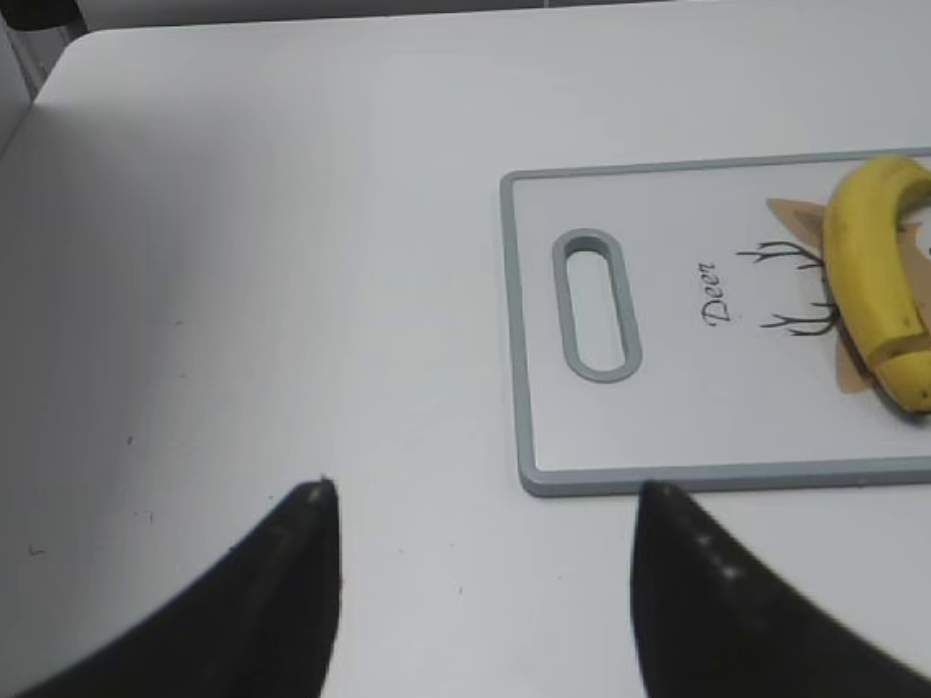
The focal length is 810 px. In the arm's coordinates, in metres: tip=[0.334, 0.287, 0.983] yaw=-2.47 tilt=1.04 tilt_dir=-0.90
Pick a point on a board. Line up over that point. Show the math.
Board: at (597, 435)
Going straight down, the gripper lands: below the image
Gap right in the image ~ 0.059 m
Gap up in the image ~ 0.155 m
Image right, in the arm's axes = (cos(yaw), sin(yaw)) = (cos(-2.47), sin(-2.47)) = (-0.783, -0.622)
Image up, in the arm's axes = (-sin(yaw), cos(yaw)) = (0.622, -0.783)
Move = gap right * image right + gap up * image up = 0.059 * (-0.783, -0.622) + 0.155 * (0.622, -0.783) = (0.050, -0.158) m
Goal = tip + move = (0.334, 0.287) + (0.050, -0.158) = (0.384, 0.129) m
Distance to move = sqrt(0.050**2 + (-0.158)**2) = 0.166 m
Already lined up (within 0.02 m)? 0.166 >= 0.02, so no
